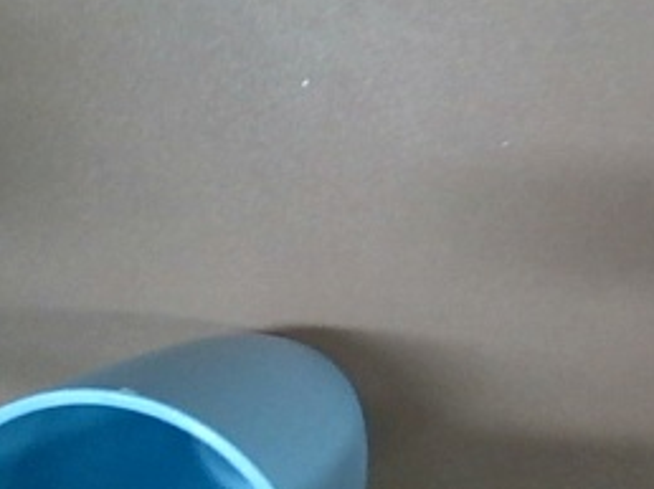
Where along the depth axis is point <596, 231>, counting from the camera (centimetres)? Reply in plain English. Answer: 25.7 centimeters or so.
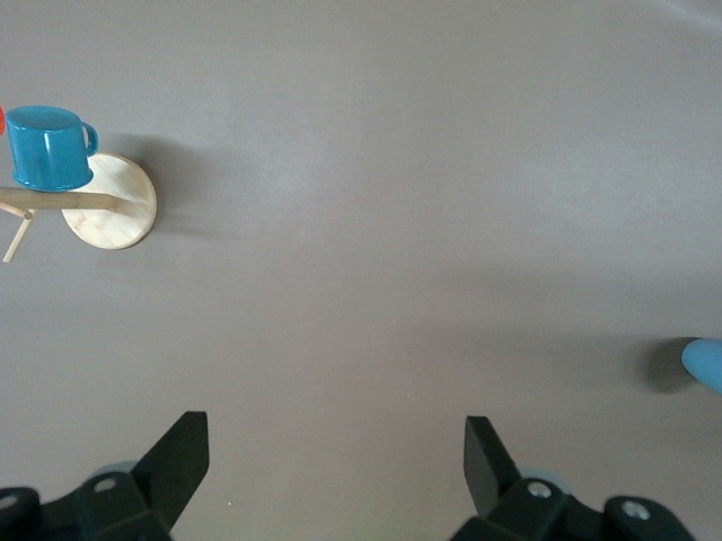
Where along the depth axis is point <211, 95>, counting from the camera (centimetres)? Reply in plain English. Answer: 58.5 centimeters or so.
